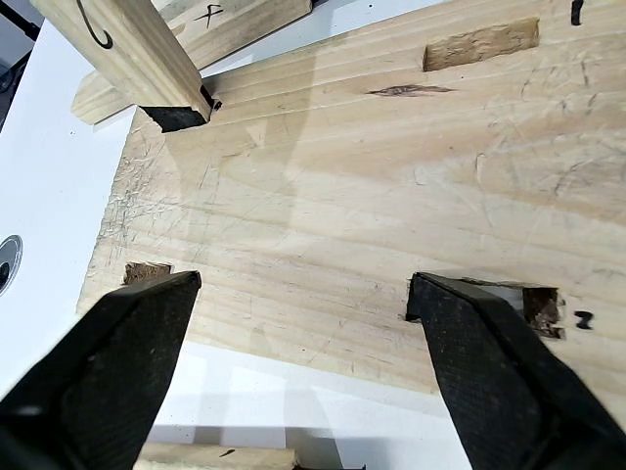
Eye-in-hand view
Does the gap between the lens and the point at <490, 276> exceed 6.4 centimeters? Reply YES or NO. YES
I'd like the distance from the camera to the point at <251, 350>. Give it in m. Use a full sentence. The point at <251, 350> has a depth from the camera of 0.123 meters.
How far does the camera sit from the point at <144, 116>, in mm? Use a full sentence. The range from the camera to the point at <144, 116> is 190 millimeters.
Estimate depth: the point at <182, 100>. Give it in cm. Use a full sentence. The camera sees the point at <182, 100> at a depth of 15.3 centimeters.
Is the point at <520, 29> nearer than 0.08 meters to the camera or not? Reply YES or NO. NO
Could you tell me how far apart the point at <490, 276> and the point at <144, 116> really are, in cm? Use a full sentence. The actual distance between the point at <490, 276> and the point at <144, 116> is close to 21.3 centimeters.
